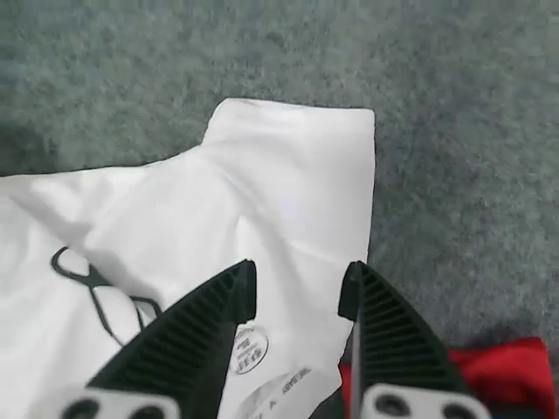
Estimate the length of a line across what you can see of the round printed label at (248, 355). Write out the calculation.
Actual size: about 3.0 cm
Opposite edges: (245, 373), (254, 326)
Size in the image = sqrt((254 - 245)^2 + (373 - 326)^2) = 48 px
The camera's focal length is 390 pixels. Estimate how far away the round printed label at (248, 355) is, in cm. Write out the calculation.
Depth = focal length * actual size / size in the image = 390 * 3.0 / 48 = 24.4 cm
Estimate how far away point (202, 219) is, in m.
0.25
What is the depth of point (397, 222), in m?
0.27
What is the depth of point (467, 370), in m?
0.25
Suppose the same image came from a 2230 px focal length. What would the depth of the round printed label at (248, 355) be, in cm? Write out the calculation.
Depth = focal length * actual size / size in the image = 2230 * 3.0 / 48 = 139.4 cm
